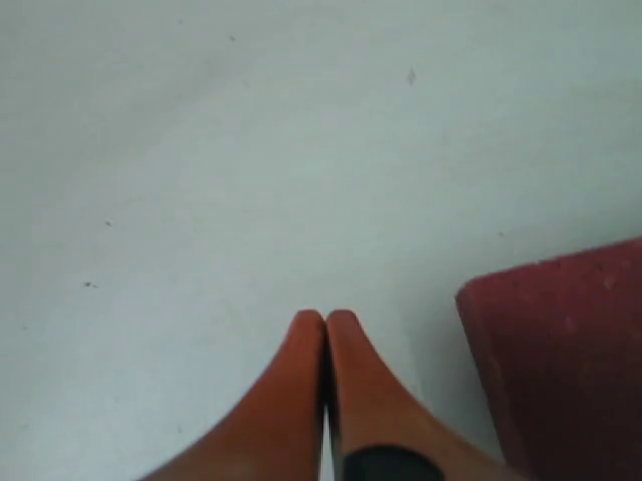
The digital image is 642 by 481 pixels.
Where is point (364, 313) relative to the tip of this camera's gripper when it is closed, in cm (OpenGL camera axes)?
(1.6, -0.6, -7.5)

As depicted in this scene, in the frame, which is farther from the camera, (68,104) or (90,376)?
(68,104)

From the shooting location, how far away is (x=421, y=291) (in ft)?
0.64

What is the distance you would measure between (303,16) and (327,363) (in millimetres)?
196

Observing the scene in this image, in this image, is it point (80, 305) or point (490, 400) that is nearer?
point (490, 400)

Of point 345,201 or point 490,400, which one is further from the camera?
point 345,201

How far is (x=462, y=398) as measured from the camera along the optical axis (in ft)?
0.59

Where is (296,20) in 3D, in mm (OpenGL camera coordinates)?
(-11, 97, -245)

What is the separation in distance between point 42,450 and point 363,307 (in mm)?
135

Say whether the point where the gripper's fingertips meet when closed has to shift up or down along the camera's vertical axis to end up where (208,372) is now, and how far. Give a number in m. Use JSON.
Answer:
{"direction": "down", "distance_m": 0.029}

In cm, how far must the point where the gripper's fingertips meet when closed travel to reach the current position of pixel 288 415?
4.6

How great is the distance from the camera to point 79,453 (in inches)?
7.49

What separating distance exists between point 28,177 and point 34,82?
0.05 metres

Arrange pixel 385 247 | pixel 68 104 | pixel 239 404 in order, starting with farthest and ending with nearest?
pixel 68 104
pixel 385 247
pixel 239 404

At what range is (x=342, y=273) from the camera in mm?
201

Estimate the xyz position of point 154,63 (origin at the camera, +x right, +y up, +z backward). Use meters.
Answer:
(-0.081, 0.076, -0.246)

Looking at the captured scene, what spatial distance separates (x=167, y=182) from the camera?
224 millimetres

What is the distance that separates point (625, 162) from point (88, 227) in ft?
0.75

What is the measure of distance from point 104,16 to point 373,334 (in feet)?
0.69

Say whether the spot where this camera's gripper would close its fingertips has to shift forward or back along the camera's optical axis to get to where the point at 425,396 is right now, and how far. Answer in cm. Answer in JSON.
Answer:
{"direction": "forward", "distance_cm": 6.3}

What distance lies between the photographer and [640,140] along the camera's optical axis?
0.674ft

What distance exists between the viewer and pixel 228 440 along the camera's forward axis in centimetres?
6.7

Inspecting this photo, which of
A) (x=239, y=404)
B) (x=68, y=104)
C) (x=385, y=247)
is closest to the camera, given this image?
(x=239, y=404)

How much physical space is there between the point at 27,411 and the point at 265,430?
174mm

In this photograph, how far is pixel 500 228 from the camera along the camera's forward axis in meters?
0.20

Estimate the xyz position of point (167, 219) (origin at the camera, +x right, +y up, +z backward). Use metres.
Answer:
(-0.067, -0.001, -0.218)

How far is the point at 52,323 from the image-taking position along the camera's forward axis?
20.8 cm
